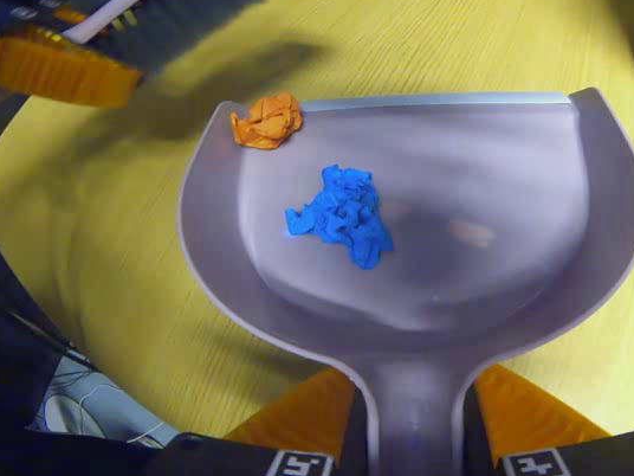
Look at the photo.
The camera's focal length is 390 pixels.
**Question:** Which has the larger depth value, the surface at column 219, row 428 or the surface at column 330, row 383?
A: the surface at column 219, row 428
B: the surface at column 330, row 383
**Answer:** A: the surface at column 219, row 428

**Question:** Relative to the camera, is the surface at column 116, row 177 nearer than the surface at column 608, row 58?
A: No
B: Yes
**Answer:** A: No

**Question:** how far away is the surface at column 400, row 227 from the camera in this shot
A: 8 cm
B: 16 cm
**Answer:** B: 16 cm

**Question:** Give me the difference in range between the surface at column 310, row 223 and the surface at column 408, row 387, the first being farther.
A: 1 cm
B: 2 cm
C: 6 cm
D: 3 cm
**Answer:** C: 6 cm

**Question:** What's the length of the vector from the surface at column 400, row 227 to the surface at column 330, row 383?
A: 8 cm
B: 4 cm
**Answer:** A: 8 cm

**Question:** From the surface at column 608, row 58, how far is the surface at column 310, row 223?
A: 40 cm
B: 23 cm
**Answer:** B: 23 cm

